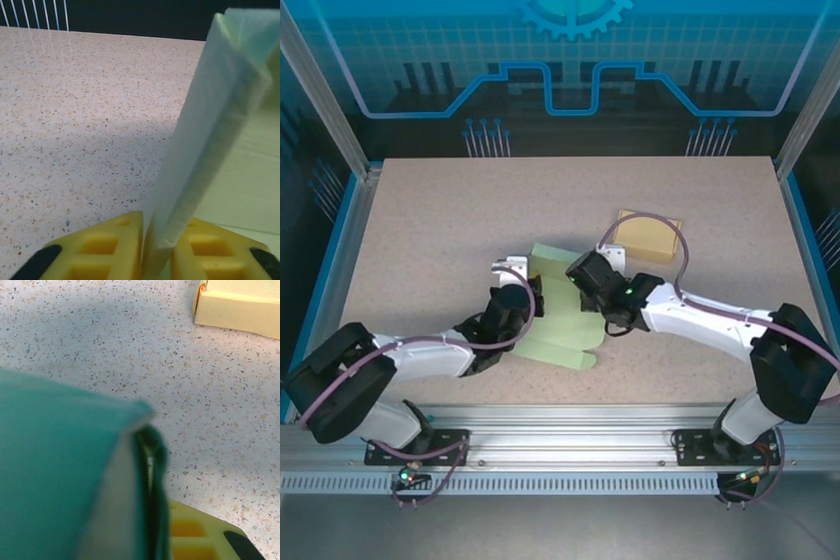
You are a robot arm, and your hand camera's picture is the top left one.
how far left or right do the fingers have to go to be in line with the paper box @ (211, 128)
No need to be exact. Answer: Around 1 cm to the right.
